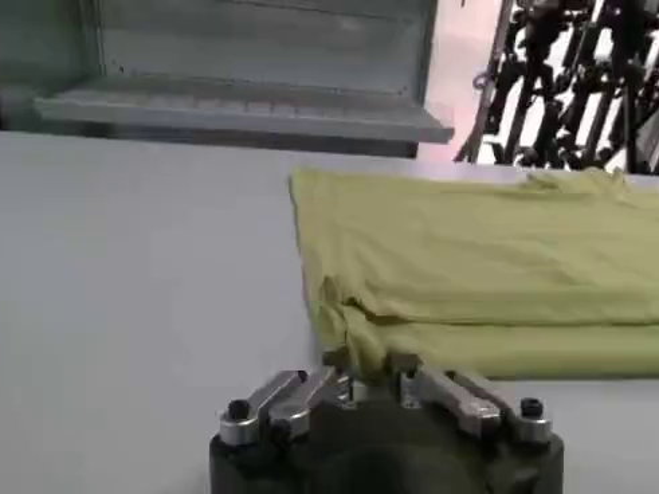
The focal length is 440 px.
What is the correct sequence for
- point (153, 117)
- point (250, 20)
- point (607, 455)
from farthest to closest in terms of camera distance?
1. point (250, 20)
2. point (153, 117)
3. point (607, 455)

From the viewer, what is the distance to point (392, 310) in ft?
0.867

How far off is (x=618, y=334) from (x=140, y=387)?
0.892 feet

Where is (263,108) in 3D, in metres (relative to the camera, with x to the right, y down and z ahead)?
(-0.153, -0.325, 1.047)

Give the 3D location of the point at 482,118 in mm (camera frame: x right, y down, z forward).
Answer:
(325, -271, 929)

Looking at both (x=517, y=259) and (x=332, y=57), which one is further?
(x=332, y=57)

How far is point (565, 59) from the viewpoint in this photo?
101.7 cm

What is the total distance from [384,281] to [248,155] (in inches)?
11.49

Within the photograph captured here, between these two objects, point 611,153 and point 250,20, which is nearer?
point 250,20

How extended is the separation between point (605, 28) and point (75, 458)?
143.4 cm

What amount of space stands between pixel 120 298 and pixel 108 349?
4.5 cm

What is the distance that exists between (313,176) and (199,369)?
0.292 m

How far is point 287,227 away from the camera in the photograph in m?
0.361

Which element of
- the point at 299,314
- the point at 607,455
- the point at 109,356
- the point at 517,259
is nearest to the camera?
the point at 607,455

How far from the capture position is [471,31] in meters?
1.325

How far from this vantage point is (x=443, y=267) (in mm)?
323

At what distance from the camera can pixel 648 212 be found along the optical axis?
1.541 ft

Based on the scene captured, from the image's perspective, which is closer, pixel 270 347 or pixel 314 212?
pixel 270 347

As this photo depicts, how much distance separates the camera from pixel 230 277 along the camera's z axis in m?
0.288

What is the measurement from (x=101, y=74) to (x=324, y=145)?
2.076 ft

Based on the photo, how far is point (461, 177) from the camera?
0.518 metres

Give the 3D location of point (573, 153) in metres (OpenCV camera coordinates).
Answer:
(0.696, -0.265, 1.233)

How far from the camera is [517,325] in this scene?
0.269 m
